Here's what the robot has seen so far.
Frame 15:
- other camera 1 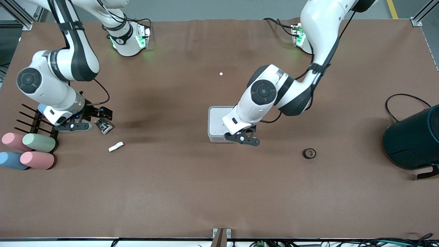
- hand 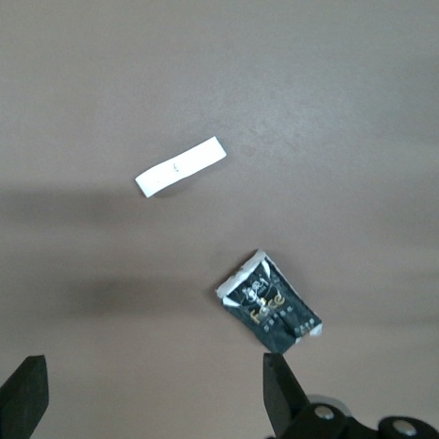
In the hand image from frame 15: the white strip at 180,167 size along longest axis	7.3 cm
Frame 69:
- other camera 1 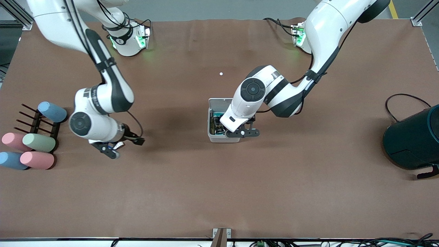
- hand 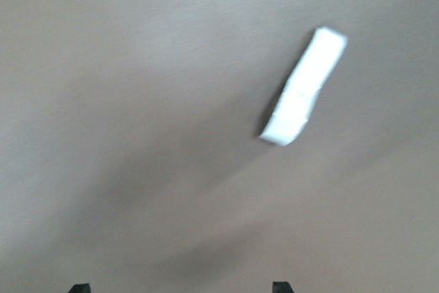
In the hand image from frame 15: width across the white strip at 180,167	1.9 cm
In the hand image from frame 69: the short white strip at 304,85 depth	19.7 cm
